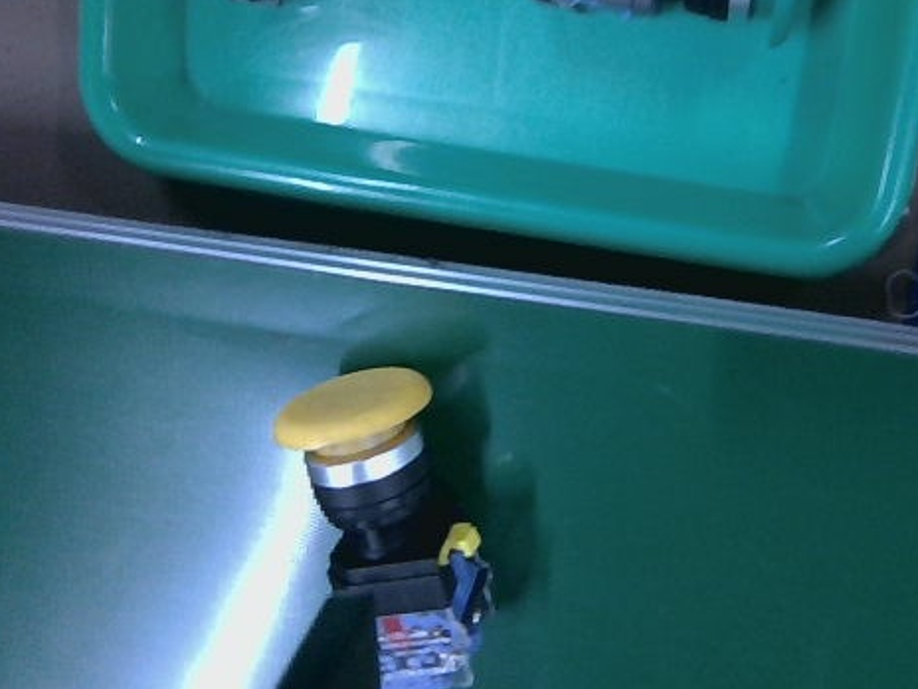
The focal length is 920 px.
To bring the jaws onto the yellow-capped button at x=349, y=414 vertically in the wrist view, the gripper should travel 2 cm up.
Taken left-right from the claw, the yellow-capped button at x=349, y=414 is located 7 cm left.
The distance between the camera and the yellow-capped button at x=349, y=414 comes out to 22 cm.
